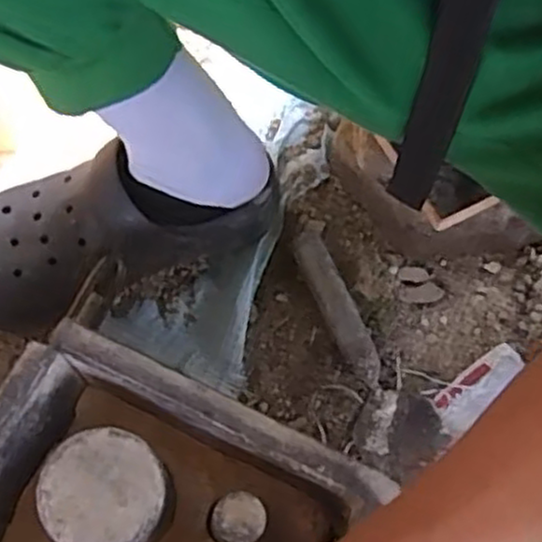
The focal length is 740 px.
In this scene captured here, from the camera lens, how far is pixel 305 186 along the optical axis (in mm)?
654

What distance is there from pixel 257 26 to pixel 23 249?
265 millimetres

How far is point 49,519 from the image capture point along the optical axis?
1.376ft

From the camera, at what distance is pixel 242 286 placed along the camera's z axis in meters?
0.604

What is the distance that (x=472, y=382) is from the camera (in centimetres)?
57.3

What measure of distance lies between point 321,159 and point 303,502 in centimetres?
30.8

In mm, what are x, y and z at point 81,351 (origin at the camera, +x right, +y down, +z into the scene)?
(-119, 52, 465)

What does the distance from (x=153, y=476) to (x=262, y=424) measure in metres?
0.072

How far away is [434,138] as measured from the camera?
40.9 centimetres

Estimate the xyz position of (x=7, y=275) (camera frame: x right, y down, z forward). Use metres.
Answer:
(-0.191, 0.005, 0.539)

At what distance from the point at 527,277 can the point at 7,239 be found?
0.410m

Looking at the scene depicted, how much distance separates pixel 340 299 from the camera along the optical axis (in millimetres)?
592

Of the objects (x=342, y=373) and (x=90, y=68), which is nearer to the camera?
(x=90, y=68)

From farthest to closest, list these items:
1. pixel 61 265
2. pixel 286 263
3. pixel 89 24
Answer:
1. pixel 286 263
2. pixel 61 265
3. pixel 89 24

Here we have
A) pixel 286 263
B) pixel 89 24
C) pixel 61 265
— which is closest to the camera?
pixel 89 24

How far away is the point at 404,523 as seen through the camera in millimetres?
322

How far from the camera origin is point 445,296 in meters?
0.612

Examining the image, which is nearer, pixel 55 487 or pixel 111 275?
pixel 55 487

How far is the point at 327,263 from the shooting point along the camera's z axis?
61.0cm

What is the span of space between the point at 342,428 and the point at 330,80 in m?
0.278

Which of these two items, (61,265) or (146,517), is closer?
(146,517)

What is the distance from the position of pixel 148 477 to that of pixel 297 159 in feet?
1.091

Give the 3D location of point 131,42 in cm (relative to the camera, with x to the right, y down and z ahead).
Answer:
(-7.8, -12.6, 42.3)
